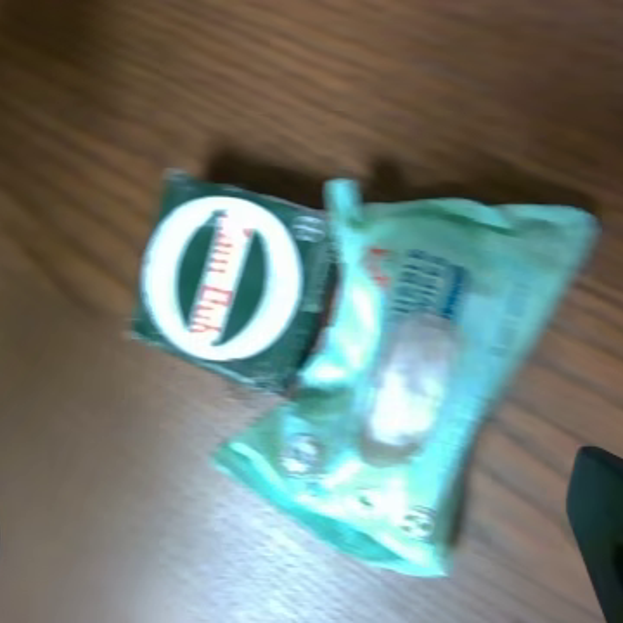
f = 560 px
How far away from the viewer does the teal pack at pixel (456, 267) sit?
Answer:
15.7 cm.
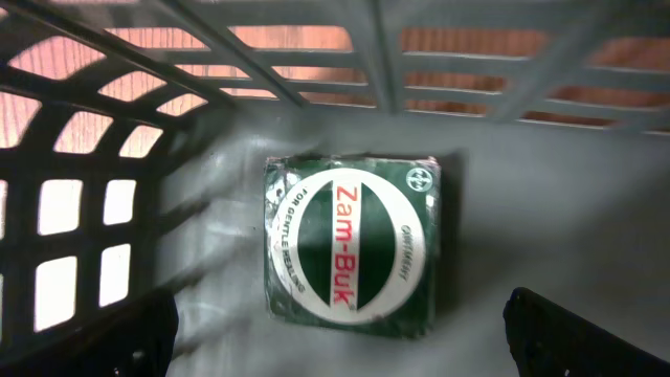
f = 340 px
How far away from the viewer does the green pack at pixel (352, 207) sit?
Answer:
12.7 cm.
